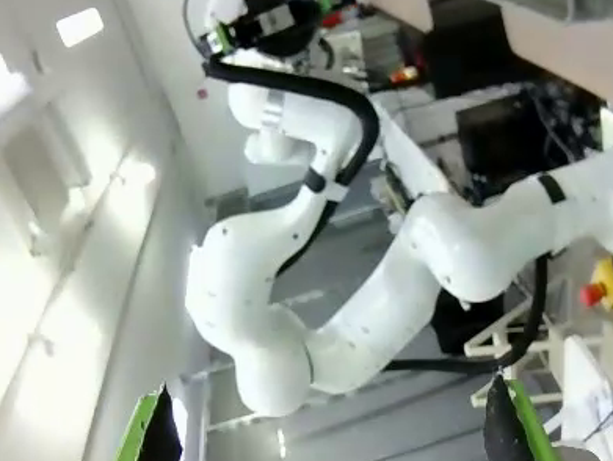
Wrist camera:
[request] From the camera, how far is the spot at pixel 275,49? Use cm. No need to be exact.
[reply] Somewhere near 55 cm.
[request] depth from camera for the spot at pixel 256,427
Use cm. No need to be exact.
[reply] 377 cm.
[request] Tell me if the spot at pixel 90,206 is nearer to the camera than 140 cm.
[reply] no
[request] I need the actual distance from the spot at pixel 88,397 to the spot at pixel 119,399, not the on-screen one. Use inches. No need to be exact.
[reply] I'd say 13 in.
